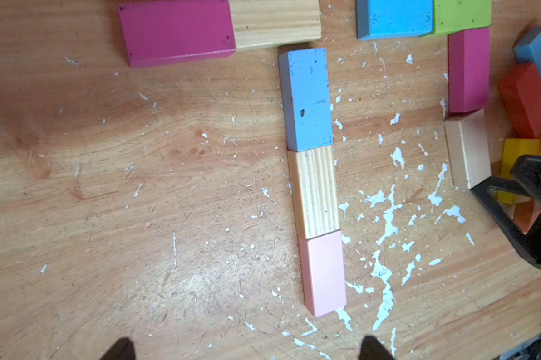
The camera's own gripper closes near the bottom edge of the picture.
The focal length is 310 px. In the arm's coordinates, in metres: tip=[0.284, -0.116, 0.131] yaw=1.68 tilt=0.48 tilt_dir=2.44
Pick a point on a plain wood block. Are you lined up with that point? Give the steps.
Plain wood block: pixel (276, 16)
Going straight down, the gripper lands at: (185, 238)
Gap right in the picture ≈ 0.056 m
Gap up in the picture ≈ 0.129 m
Picture right, in the arm's axes = (cos(yaw), sin(yaw)) = (cos(1.68), sin(1.68)) = (-0.109, 0.994)
Picture up, in the arm's axes = (-sin(yaw), cos(yaw)) = (-0.994, -0.109)
Move = gap right × picture right + gap up × picture up = 0.056 × (-0.109, 0.994) + 0.129 × (-0.994, -0.109) = (-0.134, 0.042) m
New position = tip + move = (0.284, -0.116) + (-0.134, 0.042) = (0.150, -0.074) m
Distance to move = √((-0.134)² + 0.042²) = 0.140 m
Lined up (within 0.02 m)? 0.140 ≥ 0.02, so no
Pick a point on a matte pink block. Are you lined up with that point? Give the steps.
Matte pink block: pixel (174, 31)
Going straight down, the gripper lands at: (185, 238)
Gap right in the picture ≈ -0.004 m
Gap up in the picture ≈ 0.115 m
Picture right, in the arm's axes = (cos(yaw), sin(yaw)) = (cos(1.68), sin(1.68)) = (-0.109, 0.994)
Picture up, in the arm's axes = (-sin(yaw), cos(yaw)) = (-0.994, -0.109)
Move = gap right × picture right + gap up × picture up = -0.004 × (-0.109, 0.994) + 0.115 × (-0.994, -0.109) = (-0.114, -0.017) m
New position = tip + move = (0.284, -0.116) + (-0.114, -0.017) = (0.170, -0.133) m
Distance to move = √((-0.114)² + (-0.017)²) = 0.115 m
Lined up (within 0.02 m)? 0.115 ≥ 0.02, so no
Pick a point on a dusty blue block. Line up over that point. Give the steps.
Dusty blue block: pixel (307, 114)
Going straight down, the gripper lands at: (185, 238)
Gap right in the picture ≈ 0.080 m
Gap up in the picture ≈ 0.075 m
Picture right, in the arm's axes = (cos(yaw), sin(yaw)) = (cos(1.68), sin(1.68)) = (-0.109, 0.994)
Picture up, in the arm's axes = (-sin(yaw), cos(yaw)) = (-0.994, -0.109)
Move = gap right × picture right + gap up × picture up = 0.080 × (-0.109, 0.994) + 0.075 × (-0.994, -0.109) = (-0.083, 0.071) m
New position = tip + move = (0.284, -0.116) + (-0.083, 0.071) = (0.201, -0.045) m
Distance to move = √((-0.083)² + 0.071²) = 0.109 m
Lined up to begin with (within 0.02 m)? 0.109 ≥ 0.02, so no
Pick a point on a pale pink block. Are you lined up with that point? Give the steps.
Pale pink block: pixel (322, 255)
Going straight down, the gripper lands at: (185, 238)
Gap right in the picture ≈ 0.097 m
Gap up in the picture ≈ -0.021 m
Picture right, in the arm's axes = (cos(yaw), sin(yaw)) = (cos(1.68), sin(1.68)) = (-0.109, 0.994)
Picture up, in the arm's axes = (-sin(yaw), cos(yaw)) = (-0.994, -0.109)
Move = gap right × picture right + gap up × picture up = 0.097 × (-0.109, 0.994) + (-0.021) × (-0.994, -0.109) = (0.010, 0.099) m
New position = tip + move = (0.284, -0.116) + (0.010, 0.099) = (0.294, -0.017) m
Distance to move = √(0.010² + 0.099²) = 0.100 m
Lined up (within 0.02 m)? 0.100 ≥ 0.02, so no
